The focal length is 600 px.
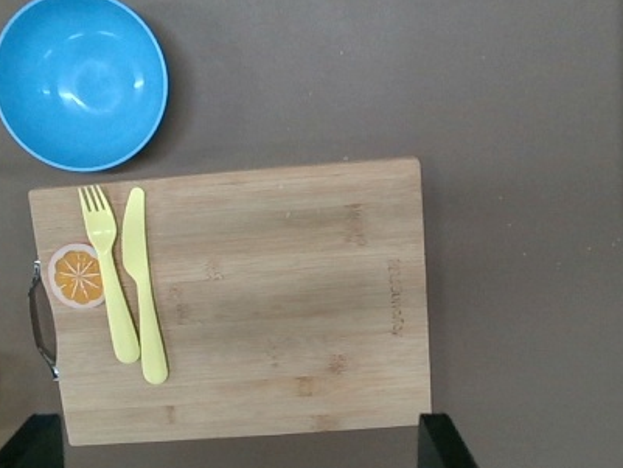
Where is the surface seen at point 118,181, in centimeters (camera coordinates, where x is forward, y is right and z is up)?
(50.7, -16.5, 4.5)

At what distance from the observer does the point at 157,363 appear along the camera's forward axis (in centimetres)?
52.5

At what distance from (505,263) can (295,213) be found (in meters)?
0.188

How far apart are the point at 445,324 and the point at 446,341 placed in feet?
0.053

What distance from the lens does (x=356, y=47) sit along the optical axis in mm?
488

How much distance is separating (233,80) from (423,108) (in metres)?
0.159

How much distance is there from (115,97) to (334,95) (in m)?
0.180

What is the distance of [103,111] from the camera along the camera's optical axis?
18.96 inches

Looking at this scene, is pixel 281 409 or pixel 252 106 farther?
pixel 281 409

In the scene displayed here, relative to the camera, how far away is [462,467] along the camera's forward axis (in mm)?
126

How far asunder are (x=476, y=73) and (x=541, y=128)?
0.072 metres

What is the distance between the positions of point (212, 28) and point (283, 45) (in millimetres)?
60

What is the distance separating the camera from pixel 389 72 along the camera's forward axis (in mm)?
493

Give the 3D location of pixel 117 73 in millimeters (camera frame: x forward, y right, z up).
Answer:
(475, -158, 130)

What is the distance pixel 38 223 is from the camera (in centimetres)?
49.9

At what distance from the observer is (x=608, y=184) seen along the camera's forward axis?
51.9 cm

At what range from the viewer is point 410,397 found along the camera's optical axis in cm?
54.1

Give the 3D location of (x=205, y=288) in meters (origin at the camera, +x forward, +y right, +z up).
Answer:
(0.516, -0.091, -0.046)

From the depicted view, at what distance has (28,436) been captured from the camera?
0.135 meters

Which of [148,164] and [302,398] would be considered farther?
[302,398]

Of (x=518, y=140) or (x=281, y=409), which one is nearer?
(x=518, y=140)
